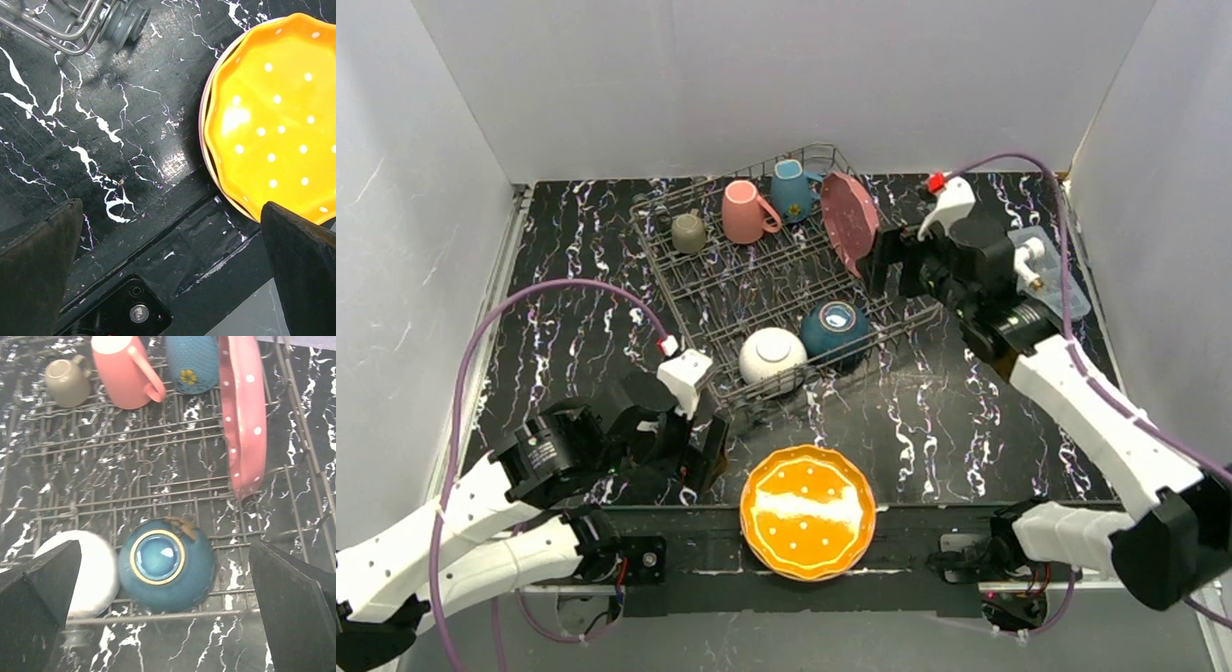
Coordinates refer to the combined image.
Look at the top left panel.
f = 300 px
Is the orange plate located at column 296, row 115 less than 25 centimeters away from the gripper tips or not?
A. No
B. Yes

B

